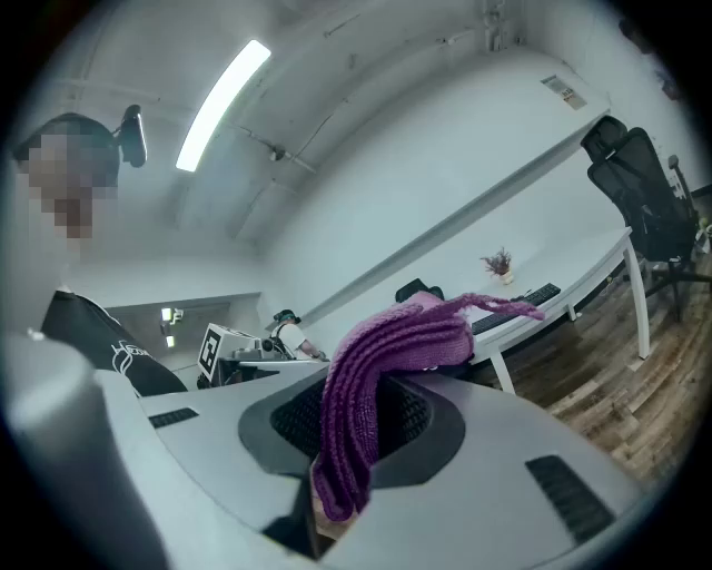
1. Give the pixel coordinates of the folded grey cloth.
This photo doesn't show any folded grey cloth.
2. I'd like to know the distance between point (235,205) and the cloth located at (378,369).
2.86 m
